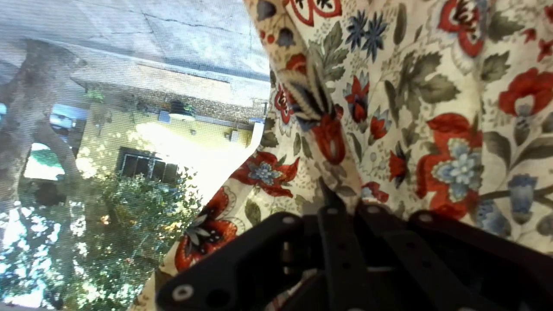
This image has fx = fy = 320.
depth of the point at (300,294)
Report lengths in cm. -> Somewhere near 8.7 cm.
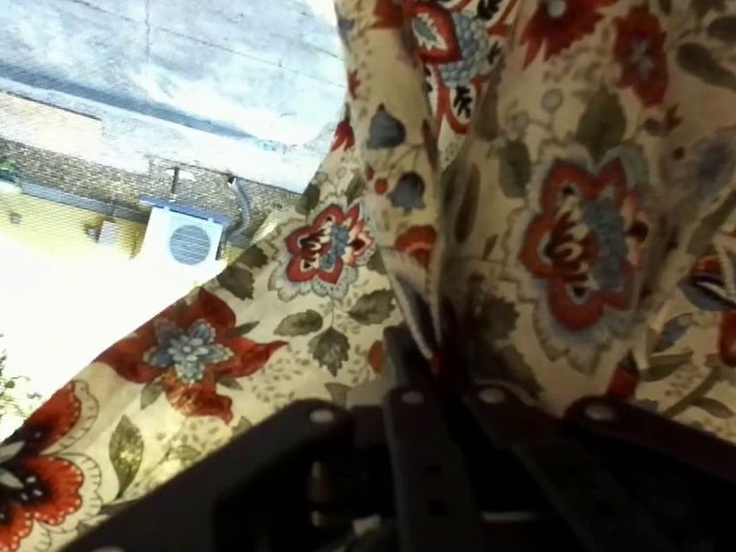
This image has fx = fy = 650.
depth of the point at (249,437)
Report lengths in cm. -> Somewhere near 11.1 cm.
